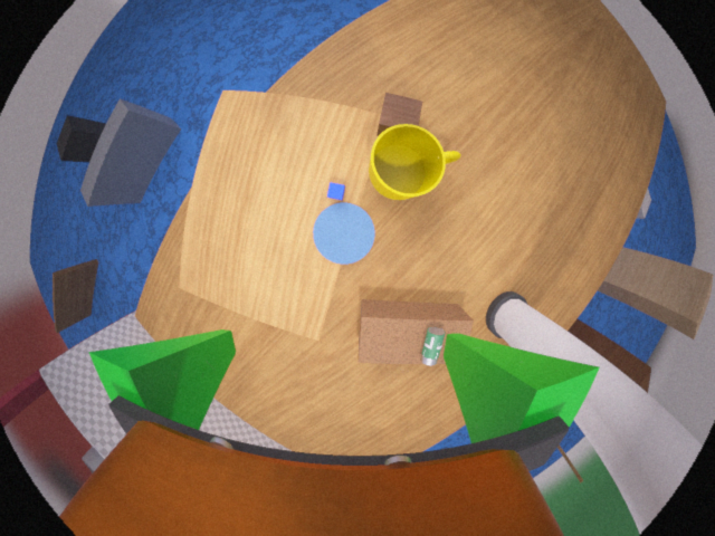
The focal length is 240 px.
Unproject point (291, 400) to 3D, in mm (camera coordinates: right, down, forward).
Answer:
(-142, 283, 451)

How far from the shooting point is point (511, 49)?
0.893 feet

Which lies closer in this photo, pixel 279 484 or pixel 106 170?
pixel 279 484

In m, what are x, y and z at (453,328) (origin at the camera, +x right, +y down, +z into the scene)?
(0.140, 0.089, 0.327)

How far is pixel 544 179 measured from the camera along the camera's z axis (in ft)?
1.10

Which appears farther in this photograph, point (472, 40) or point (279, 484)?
point (472, 40)

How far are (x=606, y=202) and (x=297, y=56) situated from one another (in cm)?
158.3

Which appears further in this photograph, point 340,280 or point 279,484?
point 340,280

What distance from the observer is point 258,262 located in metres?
0.38

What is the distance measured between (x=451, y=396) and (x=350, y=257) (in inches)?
14.62

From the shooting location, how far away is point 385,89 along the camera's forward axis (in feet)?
1.03

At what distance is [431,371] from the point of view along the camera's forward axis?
42.6 cm

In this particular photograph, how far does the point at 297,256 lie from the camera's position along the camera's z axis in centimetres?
37.8

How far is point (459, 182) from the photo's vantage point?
347 millimetres

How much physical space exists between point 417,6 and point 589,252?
63.4 centimetres

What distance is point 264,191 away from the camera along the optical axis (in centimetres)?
35.5

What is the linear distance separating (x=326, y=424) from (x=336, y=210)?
45.8 centimetres
